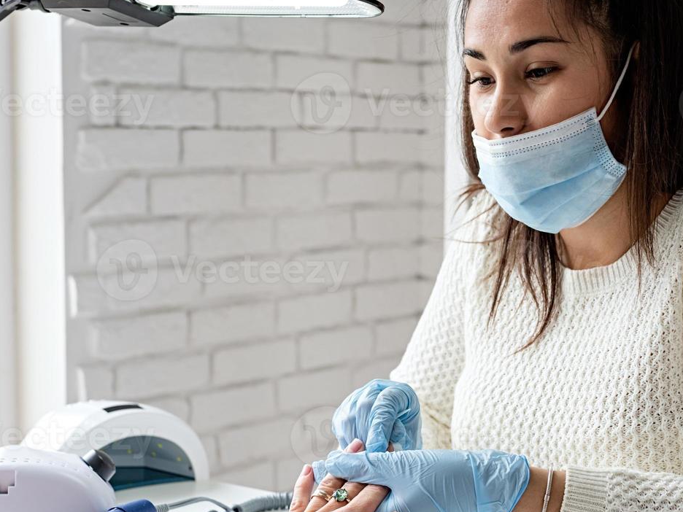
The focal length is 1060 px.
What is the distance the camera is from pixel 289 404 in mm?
2435

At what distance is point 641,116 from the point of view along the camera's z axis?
1.31m

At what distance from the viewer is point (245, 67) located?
7.46ft

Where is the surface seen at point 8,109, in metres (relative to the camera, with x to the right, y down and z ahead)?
(-0.62, -0.27, 2.01)

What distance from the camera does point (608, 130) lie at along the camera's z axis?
4.42ft

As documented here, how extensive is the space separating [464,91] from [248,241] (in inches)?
36.4

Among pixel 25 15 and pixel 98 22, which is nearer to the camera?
pixel 98 22

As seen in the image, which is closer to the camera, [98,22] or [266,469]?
[98,22]

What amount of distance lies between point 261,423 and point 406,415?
41.0 inches

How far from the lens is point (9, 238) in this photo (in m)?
2.03

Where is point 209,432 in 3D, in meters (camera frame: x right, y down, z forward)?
(-0.28, 0.38, 2.25)

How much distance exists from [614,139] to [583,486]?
1.51ft

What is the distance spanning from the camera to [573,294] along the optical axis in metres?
1.40

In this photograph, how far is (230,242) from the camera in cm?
227

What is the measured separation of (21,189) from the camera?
2.03 metres

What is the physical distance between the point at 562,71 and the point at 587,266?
266mm

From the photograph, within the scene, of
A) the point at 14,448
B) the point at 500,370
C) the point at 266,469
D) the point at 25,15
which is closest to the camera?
the point at 14,448

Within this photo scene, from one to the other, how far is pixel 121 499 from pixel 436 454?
1.64 feet

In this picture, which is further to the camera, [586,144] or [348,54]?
[348,54]

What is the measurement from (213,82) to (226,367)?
60 centimetres

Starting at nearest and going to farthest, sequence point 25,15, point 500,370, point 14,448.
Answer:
point 14,448, point 500,370, point 25,15

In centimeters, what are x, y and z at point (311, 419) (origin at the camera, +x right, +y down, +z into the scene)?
(-7, 39, 249)

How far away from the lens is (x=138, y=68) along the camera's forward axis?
81.5 inches
